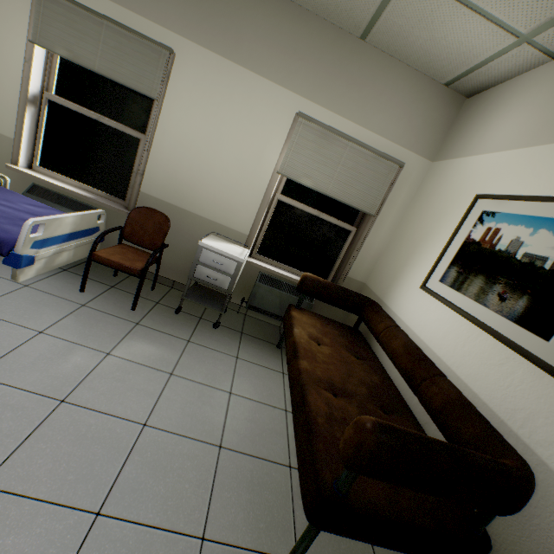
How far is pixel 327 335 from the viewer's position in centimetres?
275

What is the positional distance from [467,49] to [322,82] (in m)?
1.27

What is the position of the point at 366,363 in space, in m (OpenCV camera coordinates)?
(0.82, 0.80, 2.54)

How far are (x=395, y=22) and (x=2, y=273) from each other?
13.5 feet

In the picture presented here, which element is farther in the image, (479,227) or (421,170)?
(421,170)

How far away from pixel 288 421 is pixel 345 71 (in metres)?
3.45

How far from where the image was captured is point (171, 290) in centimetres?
350

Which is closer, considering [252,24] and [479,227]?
[479,227]

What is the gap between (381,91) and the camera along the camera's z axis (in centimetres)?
296

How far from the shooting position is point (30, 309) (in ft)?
7.36

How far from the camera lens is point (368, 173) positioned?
10.4 feet

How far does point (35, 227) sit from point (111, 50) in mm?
1952

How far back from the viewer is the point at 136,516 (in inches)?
51.8

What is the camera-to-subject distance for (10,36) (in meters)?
2.73

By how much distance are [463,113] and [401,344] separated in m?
2.58

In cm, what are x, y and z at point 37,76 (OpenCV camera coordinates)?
(-249, -208, 288)

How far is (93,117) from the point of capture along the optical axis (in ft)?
10.0

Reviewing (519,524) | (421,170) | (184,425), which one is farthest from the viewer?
(421,170)

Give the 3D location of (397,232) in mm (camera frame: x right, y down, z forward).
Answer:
(1454, -537, 3336)

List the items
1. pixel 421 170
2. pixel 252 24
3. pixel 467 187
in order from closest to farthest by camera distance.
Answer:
pixel 467 187 < pixel 252 24 < pixel 421 170

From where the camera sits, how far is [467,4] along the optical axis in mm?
1963

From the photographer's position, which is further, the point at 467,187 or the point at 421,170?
the point at 421,170

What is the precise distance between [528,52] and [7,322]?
4.40 metres
